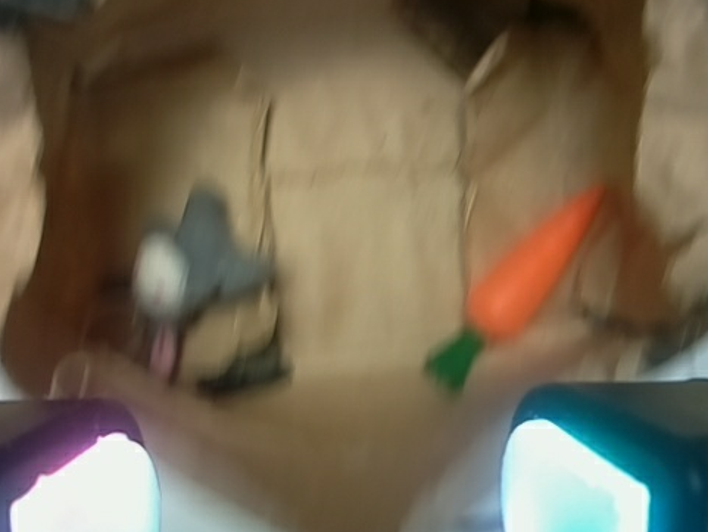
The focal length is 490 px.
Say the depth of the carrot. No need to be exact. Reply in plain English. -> The camera is 9 inches from the carrot.
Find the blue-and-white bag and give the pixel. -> I can't see the blue-and-white bag here.
